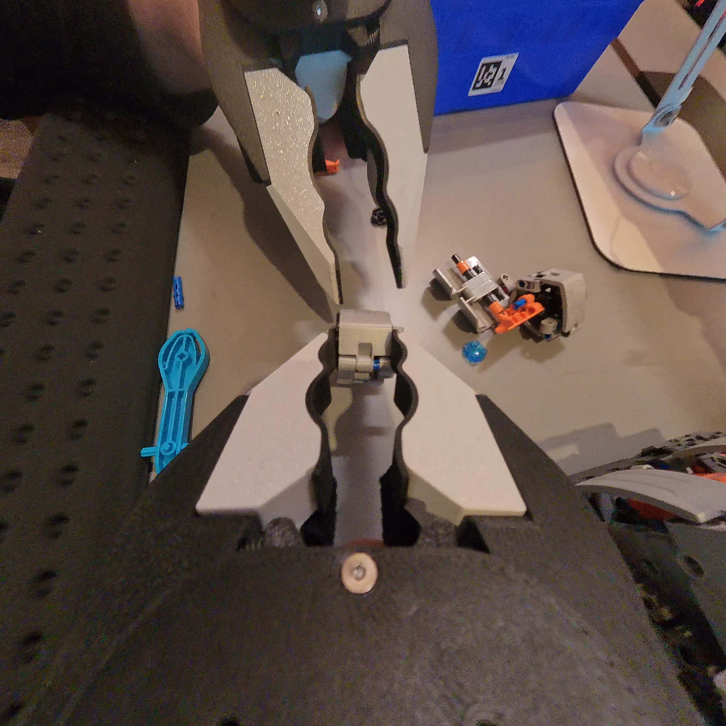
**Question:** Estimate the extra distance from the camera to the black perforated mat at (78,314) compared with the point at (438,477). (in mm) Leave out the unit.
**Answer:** 104

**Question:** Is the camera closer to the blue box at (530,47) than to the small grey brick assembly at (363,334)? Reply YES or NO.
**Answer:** NO

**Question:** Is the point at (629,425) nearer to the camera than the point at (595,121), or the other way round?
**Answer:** point at (629,425)

